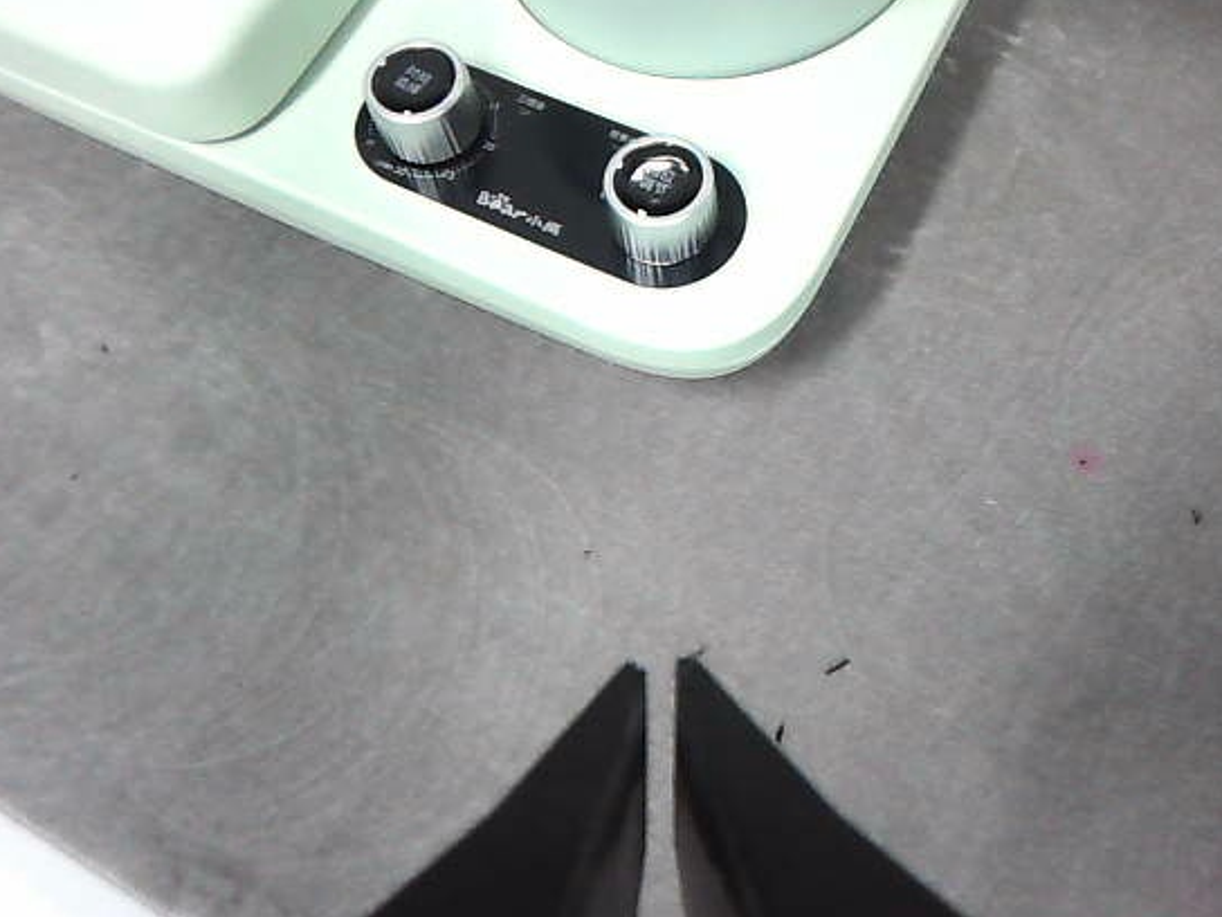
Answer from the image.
For the knob at (421,95), the width is 1.2 inches.
